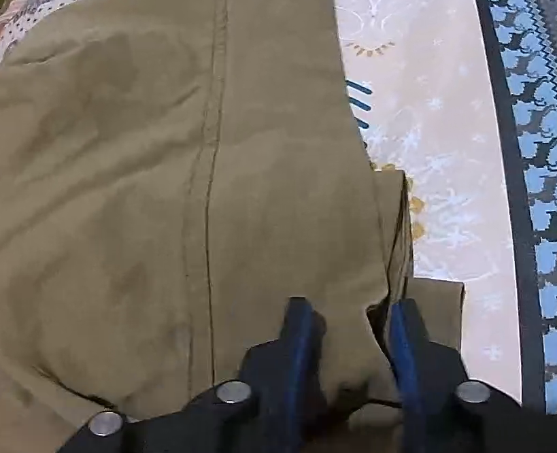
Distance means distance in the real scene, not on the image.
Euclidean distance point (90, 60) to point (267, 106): 95 mm
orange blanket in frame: false
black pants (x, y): no black pants in this image
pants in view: true
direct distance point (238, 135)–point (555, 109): 132 mm
